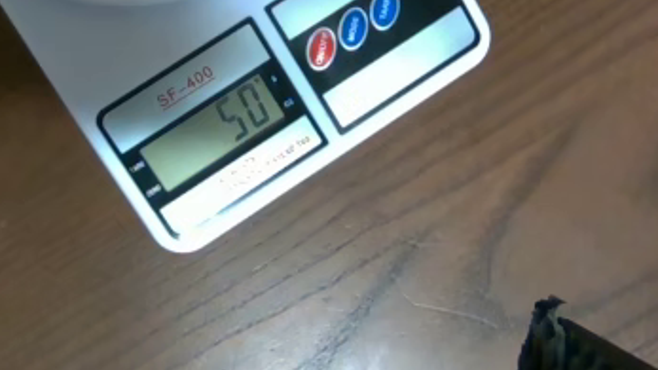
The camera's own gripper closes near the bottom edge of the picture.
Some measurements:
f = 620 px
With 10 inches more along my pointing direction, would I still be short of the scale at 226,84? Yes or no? no
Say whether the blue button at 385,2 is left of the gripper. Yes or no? no
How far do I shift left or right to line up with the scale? 0.2 inches to the left
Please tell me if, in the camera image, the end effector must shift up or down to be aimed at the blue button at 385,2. up
